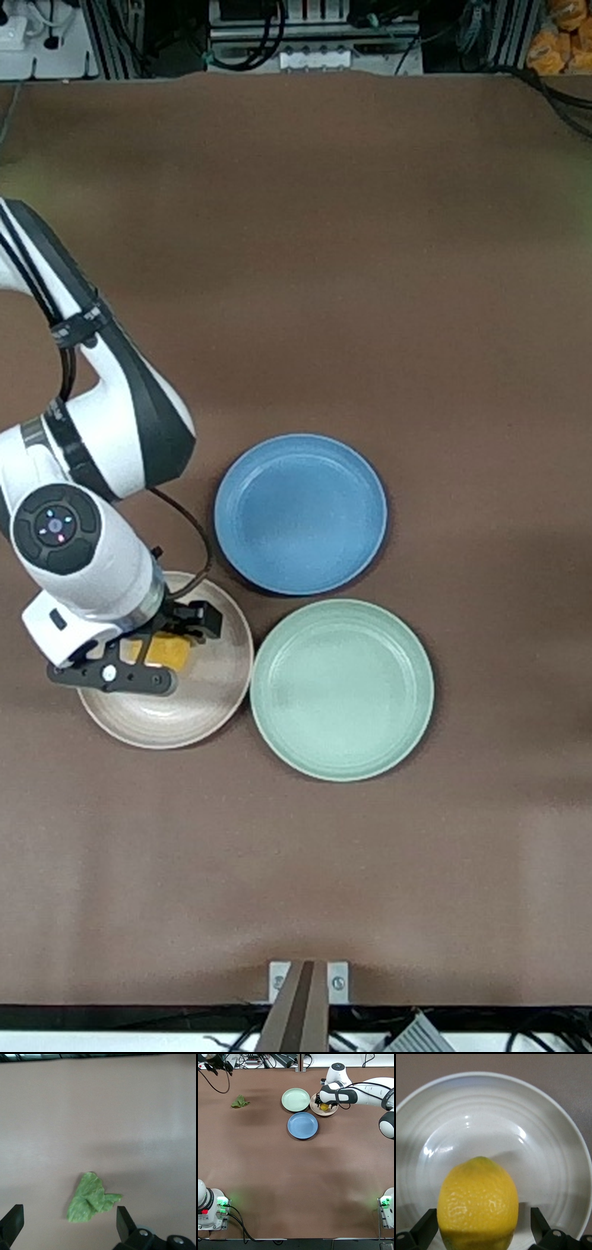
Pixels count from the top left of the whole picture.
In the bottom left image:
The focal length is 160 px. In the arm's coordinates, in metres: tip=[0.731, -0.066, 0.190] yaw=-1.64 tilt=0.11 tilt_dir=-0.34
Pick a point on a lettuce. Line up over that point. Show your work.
Lettuce: pixel (91, 1199)
Where the gripper would land: (73, 1182)
Offset right in the image: about 0.038 m
Offset up in the image: about -0.033 m
Image right, in the arm's axes = (cos(yaw), sin(yaw)) = (cos(-1.64), sin(-1.64)) = (-0.069, -0.998)
Image up, in the arm's axes = (-sin(yaw), cos(yaw)) = (0.998, -0.069)
Move = offset right * image right + offset up * image up = 0.038 * (-0.069, -0.998) + (-0.033) * (0.998, -0.069) = (-0.036, -0.036) m
Target = tip + move = (0.731, -0.066) + (-0.036, -0.036) = (0.695, -0.102) m
Distance to move = sqrt((-0.036)^2 + (-0.036)^2) = 0.051 m
Lined up already (within 0.02 m)? 0.051 >= 0.02, so no
